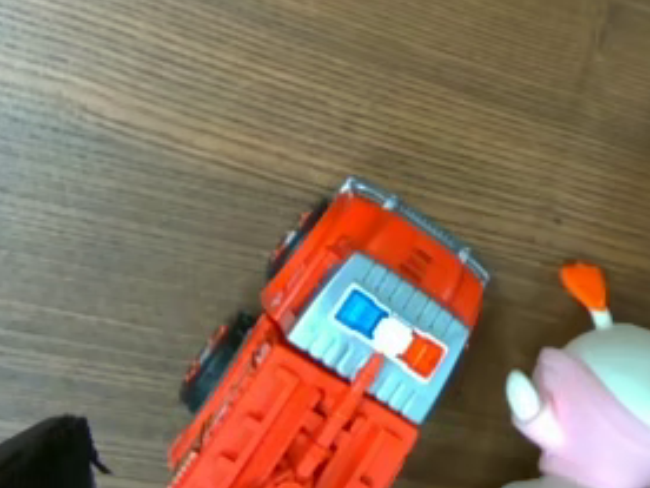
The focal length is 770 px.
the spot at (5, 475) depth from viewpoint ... 8.7 cm
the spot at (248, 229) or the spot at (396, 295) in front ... the spot at (396, 295)
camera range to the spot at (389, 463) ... 19.8 cm
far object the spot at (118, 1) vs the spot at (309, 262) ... the spot at (118, 1)
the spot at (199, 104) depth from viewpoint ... 25.4 cm
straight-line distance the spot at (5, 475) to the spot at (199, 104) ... 18.1 cm
